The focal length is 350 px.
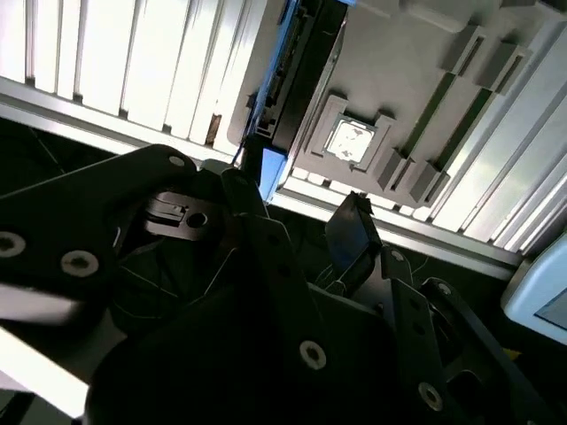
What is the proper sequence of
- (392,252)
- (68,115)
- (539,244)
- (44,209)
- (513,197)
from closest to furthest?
(44,209) < (392,252) < (68,115) < (513,197) < (539,244)

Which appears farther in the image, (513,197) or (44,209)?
(513,197)

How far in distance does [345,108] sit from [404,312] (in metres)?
0.23

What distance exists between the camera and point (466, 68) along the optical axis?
0.882 ft

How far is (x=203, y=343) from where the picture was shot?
0.215 feet

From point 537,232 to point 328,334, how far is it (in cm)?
40.8

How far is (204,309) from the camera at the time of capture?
0.07m

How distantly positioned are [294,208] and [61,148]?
1132 millimetres

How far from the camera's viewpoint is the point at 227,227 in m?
0.10

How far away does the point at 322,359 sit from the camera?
0.06 meters

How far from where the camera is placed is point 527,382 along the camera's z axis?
3.52 inches

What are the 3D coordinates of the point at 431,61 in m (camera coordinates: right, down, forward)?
(0.122, -0.122, 0.285)

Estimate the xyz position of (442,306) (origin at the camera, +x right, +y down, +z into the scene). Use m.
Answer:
(0.050, 0.030, 0.109)

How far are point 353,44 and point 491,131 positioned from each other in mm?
154

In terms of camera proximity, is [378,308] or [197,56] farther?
[197,56]

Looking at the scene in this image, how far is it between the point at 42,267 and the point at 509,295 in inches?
17.48

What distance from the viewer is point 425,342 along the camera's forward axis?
8.1 cm

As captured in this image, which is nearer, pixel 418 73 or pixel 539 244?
pixel 418 73

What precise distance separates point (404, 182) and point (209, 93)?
190mm

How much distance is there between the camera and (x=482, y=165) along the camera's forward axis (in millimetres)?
337

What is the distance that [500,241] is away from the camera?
0.38 metres

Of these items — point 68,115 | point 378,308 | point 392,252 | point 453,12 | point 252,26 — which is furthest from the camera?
point 68,115

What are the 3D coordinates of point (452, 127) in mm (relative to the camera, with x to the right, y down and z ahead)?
(152, -74, 311)
